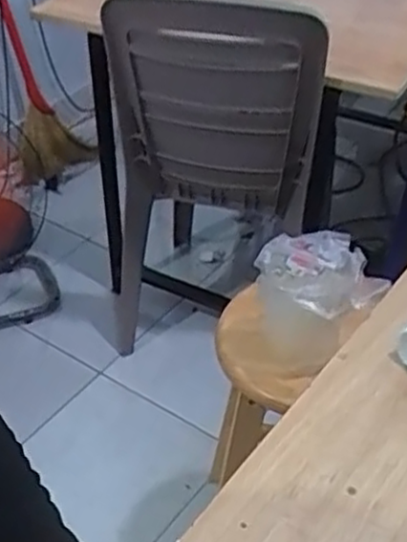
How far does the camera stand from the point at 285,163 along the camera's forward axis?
157.1 centimetres

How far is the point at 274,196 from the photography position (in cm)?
164.4

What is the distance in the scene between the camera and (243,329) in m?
1.079

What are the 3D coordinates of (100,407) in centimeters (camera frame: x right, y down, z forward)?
(-26.8, 35.6, 185.3)

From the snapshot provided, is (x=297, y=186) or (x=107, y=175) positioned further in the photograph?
(x=107, y=175)

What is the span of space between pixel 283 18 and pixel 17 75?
148.2 cm

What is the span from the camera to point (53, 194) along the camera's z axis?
106.09 inches

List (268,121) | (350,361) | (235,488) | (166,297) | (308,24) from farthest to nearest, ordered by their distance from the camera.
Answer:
1. (166,297)
2. (268,121)
3. (308,24)
4. (350,361)
5. (235,488)

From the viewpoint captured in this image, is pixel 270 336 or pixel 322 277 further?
pixel 270 336

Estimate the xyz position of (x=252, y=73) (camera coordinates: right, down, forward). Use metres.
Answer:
(0.090, -0.372, 1.454)

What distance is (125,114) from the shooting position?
1608mm

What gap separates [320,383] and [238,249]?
1.705m

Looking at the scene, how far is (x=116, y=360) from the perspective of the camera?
1.929m

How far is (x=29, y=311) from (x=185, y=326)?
1.568 feet

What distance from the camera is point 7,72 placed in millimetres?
2596

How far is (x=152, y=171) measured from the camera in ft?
5.645

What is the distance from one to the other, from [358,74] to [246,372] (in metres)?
0.678

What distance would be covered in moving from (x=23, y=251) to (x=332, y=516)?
1.823 metres

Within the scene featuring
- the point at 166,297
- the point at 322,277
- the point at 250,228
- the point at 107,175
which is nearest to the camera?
the point at 322,277

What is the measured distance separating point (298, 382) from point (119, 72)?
0.813 metres

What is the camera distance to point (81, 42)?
2.687 meters

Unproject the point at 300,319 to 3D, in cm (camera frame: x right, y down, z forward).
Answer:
(13.5, 7.0, 103.4)
